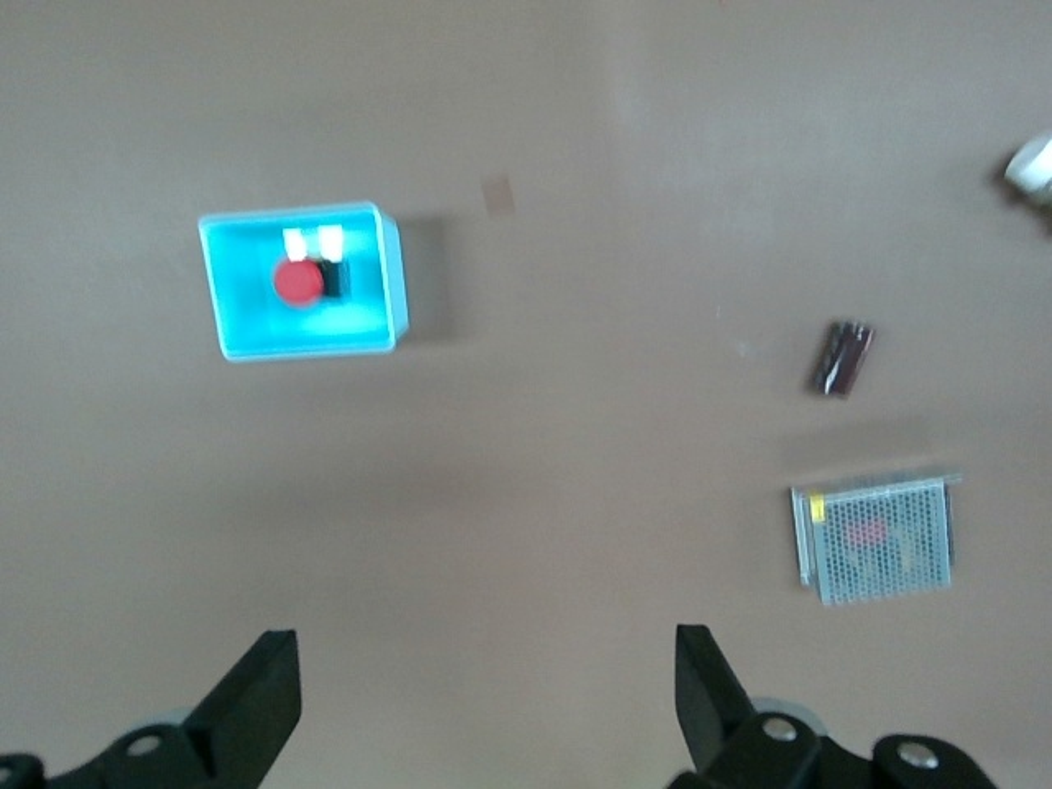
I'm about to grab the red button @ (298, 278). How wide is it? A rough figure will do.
Roughly 4 cm.
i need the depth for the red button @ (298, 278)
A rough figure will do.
The red button @ (298, 278) sits about 48 cm away.
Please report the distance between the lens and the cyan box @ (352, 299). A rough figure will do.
Estimated at 56 cm.
